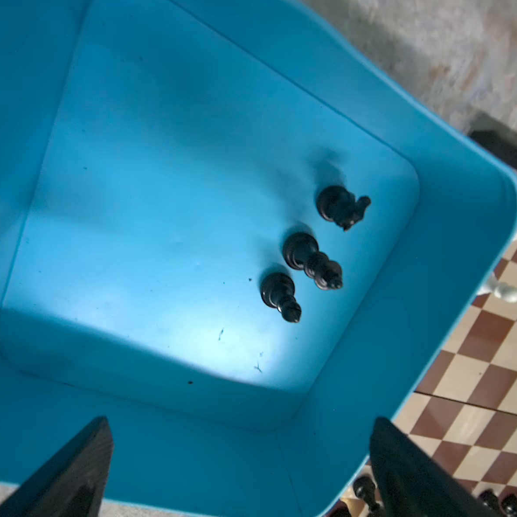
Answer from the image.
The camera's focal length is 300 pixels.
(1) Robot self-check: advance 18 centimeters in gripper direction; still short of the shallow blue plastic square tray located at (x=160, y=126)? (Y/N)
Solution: N
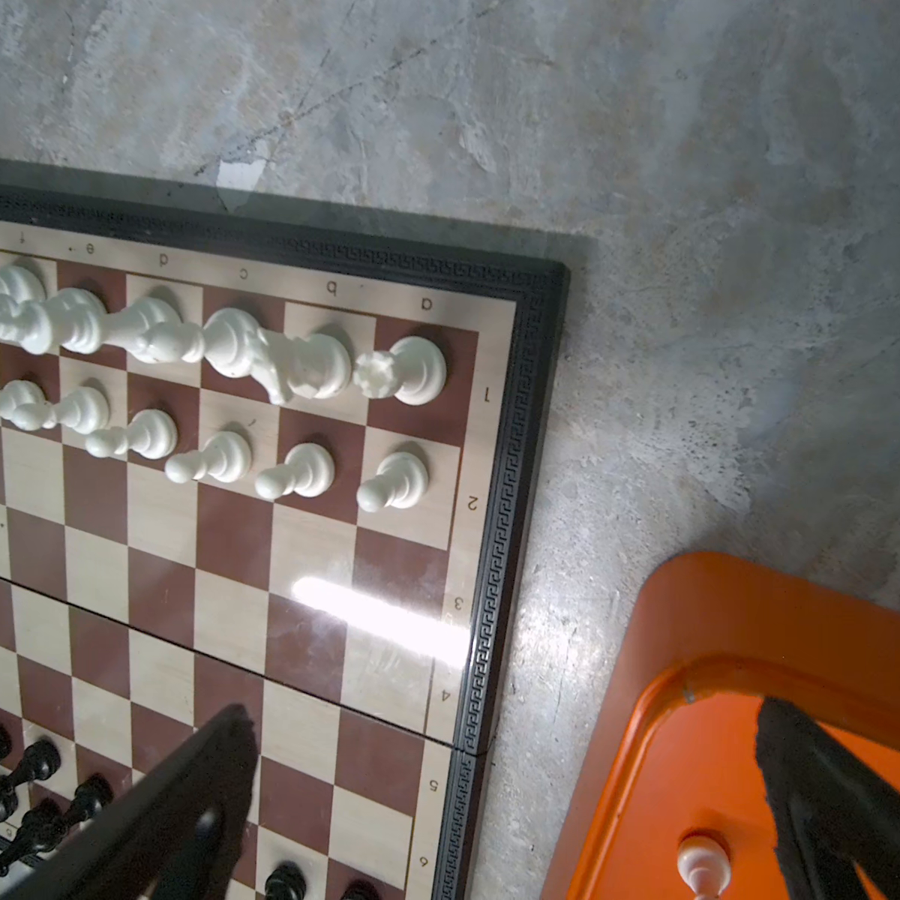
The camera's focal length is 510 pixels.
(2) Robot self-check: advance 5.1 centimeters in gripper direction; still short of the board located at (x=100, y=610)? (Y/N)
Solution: Y
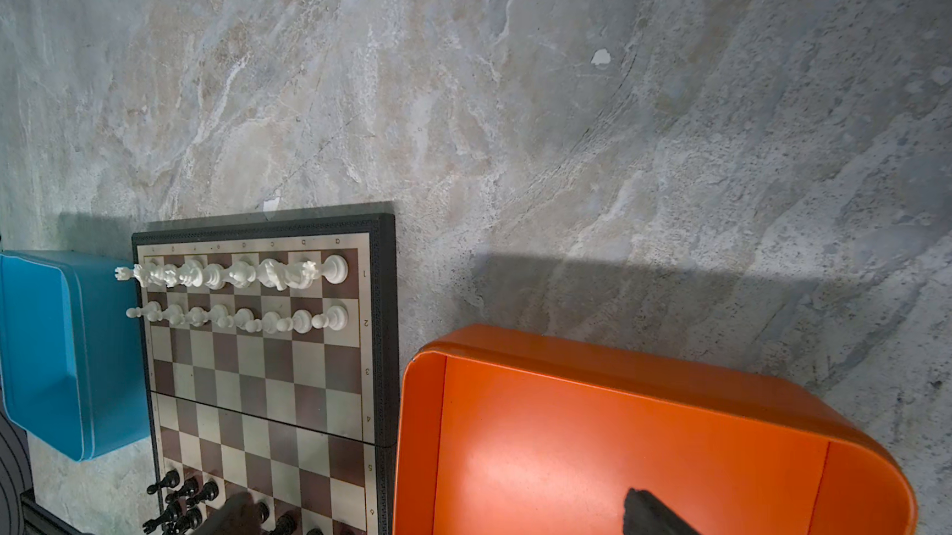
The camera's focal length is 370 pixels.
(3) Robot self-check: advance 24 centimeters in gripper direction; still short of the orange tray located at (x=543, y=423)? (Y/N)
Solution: N
